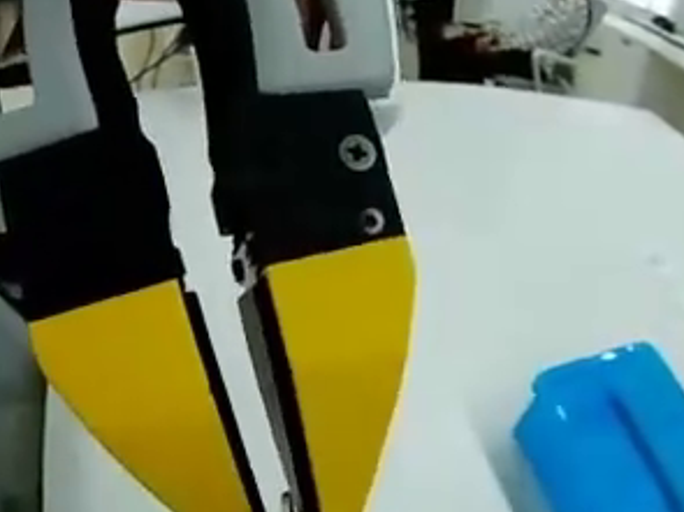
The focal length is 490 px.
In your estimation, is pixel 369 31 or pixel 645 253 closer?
pixel 369 31

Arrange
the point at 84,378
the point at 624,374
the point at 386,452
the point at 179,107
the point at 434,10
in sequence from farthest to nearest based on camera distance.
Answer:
the point at 434,10 > the point at 179,107 > the point at 624,374 > the point at 386,452 > the point at 84,378

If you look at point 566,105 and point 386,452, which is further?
point 566,105

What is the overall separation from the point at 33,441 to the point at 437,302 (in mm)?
311

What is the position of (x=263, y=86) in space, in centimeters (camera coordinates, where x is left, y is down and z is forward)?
(1.1, -2.4, 6.7)

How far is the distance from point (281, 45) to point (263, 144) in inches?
0.61

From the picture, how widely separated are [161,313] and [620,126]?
3.215 ft

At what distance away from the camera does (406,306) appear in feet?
0.246

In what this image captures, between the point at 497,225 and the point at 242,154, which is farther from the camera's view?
the point at 497,225

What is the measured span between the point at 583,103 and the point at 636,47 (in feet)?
7.541

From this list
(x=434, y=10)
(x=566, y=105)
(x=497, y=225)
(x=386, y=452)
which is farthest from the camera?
(x=434, y=10)

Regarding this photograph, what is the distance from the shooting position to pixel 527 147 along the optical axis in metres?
0.642

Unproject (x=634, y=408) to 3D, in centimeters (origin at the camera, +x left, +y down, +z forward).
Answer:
(-21.8, 10.8, 30.3)

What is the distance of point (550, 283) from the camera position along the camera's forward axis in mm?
418

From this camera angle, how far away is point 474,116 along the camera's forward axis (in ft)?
2.294

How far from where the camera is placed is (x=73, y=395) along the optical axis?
0.206 feet

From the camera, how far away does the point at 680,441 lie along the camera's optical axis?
261 millimetres

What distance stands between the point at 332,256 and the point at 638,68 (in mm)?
3243

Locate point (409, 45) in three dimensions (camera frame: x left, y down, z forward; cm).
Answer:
(-35.3, -105.8, 229.4)

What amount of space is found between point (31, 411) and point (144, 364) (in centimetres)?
27.8

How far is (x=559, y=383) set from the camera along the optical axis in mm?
279

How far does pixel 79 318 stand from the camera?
62mm

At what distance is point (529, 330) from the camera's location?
1.214 ft
